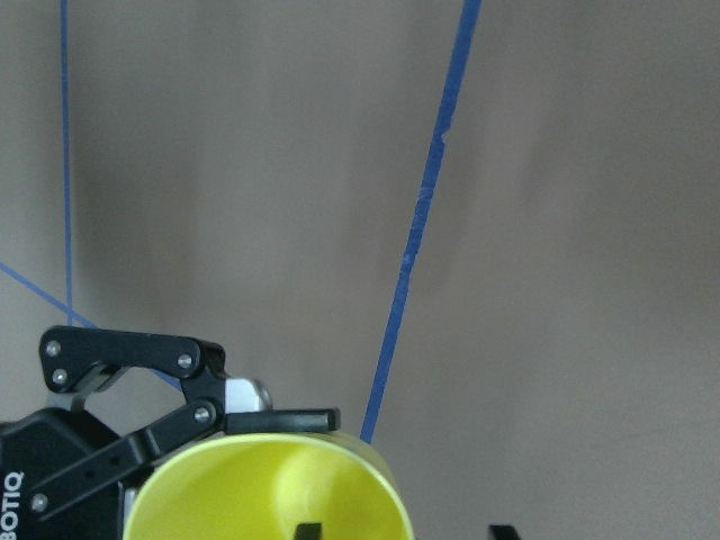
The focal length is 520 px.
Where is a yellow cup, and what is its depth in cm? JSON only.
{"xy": [241, 486], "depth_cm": 19.2}
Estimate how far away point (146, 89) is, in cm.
44.1
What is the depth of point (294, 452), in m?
0.199
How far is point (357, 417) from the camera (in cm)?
40.0
